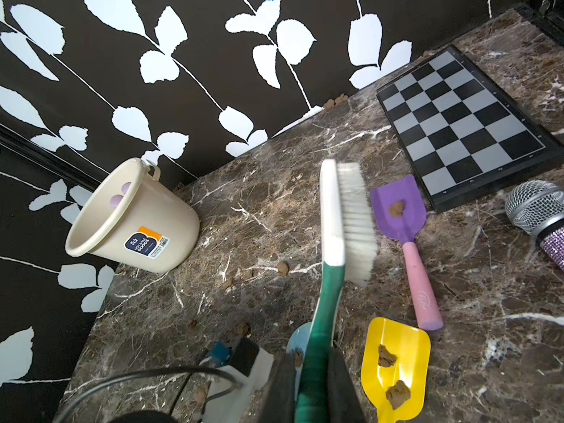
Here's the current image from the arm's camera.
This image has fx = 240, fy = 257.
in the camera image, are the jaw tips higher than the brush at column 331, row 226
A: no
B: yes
A
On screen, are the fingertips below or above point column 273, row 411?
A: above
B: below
A
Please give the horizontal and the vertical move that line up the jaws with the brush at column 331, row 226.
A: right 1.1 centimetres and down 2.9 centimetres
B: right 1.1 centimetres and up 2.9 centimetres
B
